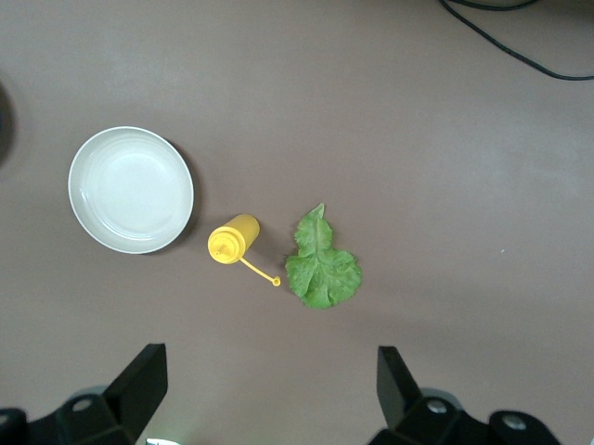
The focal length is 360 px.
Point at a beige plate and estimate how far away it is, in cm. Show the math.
Position in the image: (132, 188)
Edges: (72, 161), (189, 219)
Size in pixels = √((189 − 72)² + (219 − 161)²) = 131 px
Real size ≈ 20.1 cm
Distance = focal length × real size ÷ size in pixels = 360 × 20.1 ÷ 131 = 55.2 cm
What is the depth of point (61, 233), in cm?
59.7
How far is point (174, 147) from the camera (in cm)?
56.7
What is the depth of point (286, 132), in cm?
55.8
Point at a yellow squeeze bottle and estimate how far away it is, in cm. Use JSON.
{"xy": [232, 240], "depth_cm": 43.5}
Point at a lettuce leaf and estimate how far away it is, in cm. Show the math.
Position in the image: (321, 265)
Edges: (297, 229), (340, 303)
Size in pixels = √((340 − 297)² + (303 − 229)²) = 86 px
Real size ≈ 14.3 cm
Distance = focal length × real size ÷ size in pixels = 360 × 14.3 ÷ 86 = 59.9 cm
